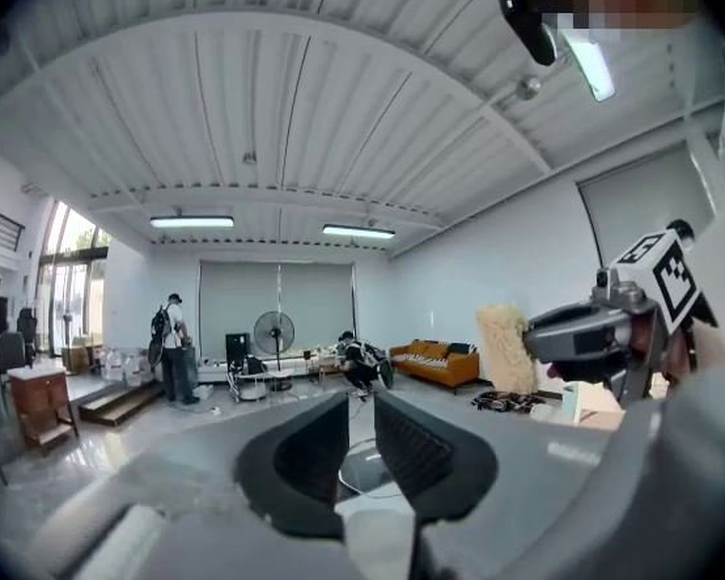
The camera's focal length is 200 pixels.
Say whether the spot at (x=423, y=194) sits closer to the lens than the spot at (x=280, y=241) does. Yes
whats closer to the camera the spot at (x=452, y=237) or the spot at (x=318, y=329) The spot at (x=452, y=237)
What distance is the spot at (x=224, y=295) from the camera at in m? 3.42m
